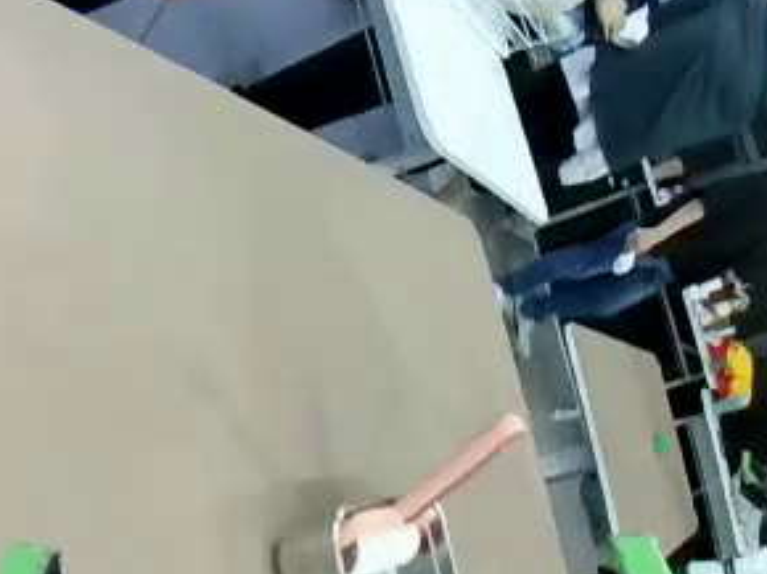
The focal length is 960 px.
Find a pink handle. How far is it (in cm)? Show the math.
Position in the image: (509, 429)
Edge pixels: (400, 515), (520, 420)
Span in the image = sqrt((520 - 400)**2 + (515 - 420)**2) = 153 px
True span ~ 10.7 cm
Depth = focal length * true span / span in the image = 960 * 10.7 / 153 = 67.1 cm
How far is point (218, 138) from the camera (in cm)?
72.9
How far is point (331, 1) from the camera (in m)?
3.22
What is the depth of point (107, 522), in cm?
49.4
